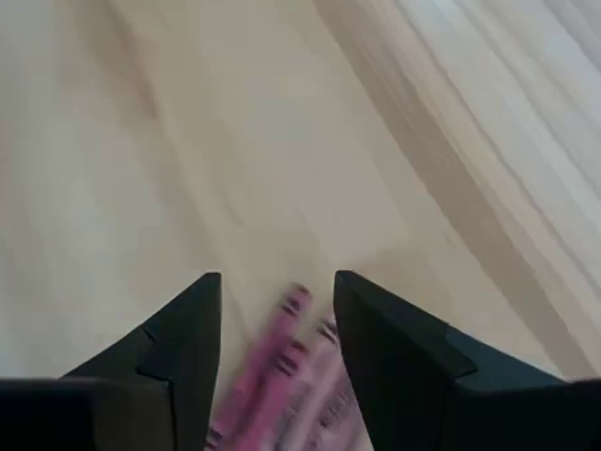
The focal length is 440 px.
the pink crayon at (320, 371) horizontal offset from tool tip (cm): right by 2
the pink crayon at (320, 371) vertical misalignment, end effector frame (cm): down by 7
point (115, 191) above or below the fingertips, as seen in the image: above
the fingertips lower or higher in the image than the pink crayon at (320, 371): higher
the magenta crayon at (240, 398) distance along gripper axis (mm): 43
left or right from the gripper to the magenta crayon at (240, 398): left
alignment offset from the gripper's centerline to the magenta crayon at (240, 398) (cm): left by 1 / down by 8
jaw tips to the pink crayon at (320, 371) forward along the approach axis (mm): 52
